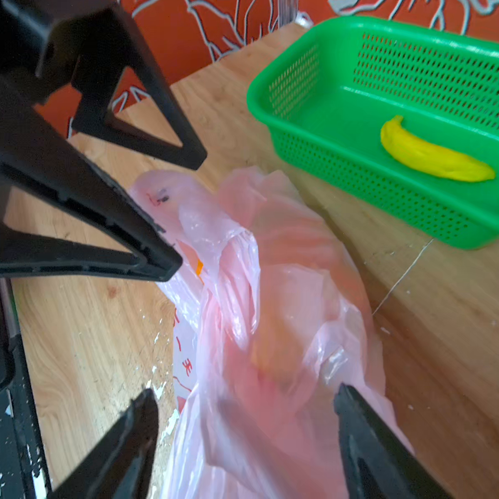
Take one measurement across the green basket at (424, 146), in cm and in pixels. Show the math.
Physical span ≈ 25.8 cm
Edges: (406, 222), (451, 35)
Apparent span = sqrt((451 - 406)^2 + (222 - 35)^2) = 192 px
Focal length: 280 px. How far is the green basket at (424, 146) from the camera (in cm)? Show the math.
Distance from the camera = focal length * physical span / apparent span = 280 * 25.8 / 192 = 37.6 cm
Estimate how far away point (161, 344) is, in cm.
32.1
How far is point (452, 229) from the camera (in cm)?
30.5
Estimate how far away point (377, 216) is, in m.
0.372
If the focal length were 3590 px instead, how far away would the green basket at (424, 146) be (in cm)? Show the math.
Distance from the camera = focal length * physical span / apparent span = 3590 * 25.8 / 192 = 482.4 cm
